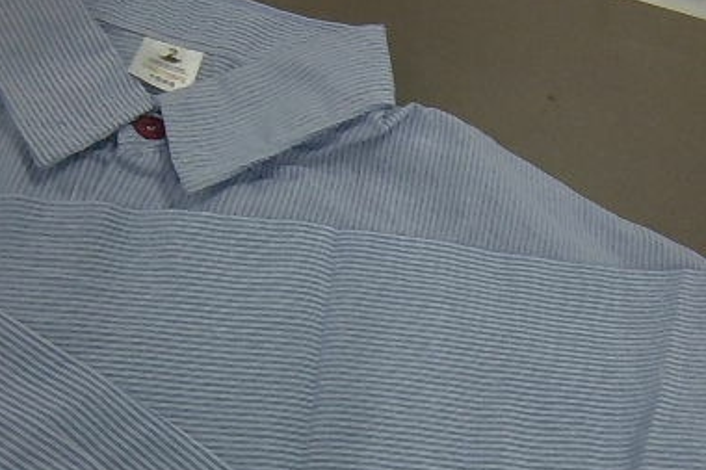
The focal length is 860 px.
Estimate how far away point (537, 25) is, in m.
0.419
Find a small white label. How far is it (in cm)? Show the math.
Pixel: (164, 65)
Edge pixels: (136, 56), (196, 76)
Size in the image = √((196 − 136)² + (76 − 56)²) = 63 px
True size ≈ 2.6 cm
Depth = focal length × true size ÷ size in the image = 860 × 2.6 ÷ 63 = 35.5 cm
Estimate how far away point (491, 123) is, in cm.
38.8
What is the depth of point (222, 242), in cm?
33.2
